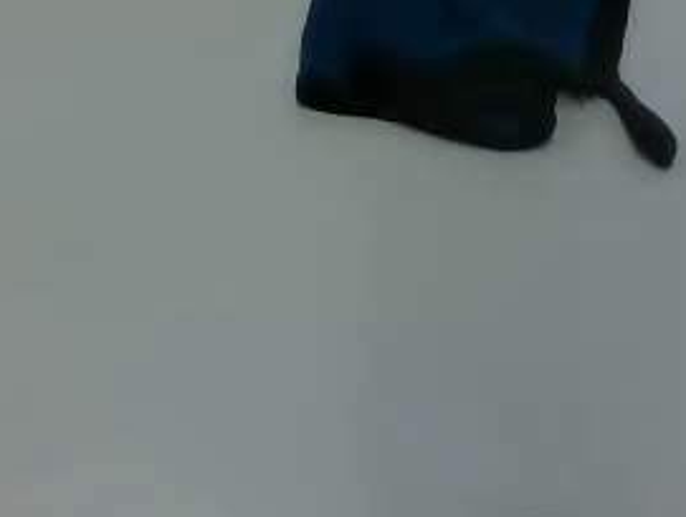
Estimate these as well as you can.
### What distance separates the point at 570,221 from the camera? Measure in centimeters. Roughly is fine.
Looks like 56 centimeters.

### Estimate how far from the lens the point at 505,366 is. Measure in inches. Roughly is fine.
Its depth is about 21 inches.

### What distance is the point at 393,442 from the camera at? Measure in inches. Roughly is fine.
The depth is 20 inches.

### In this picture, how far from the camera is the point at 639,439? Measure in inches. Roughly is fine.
I'd estimate 20 inches.

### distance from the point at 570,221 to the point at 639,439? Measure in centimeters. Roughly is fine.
Close to 9 centimeters.

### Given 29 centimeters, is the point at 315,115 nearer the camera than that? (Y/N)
N

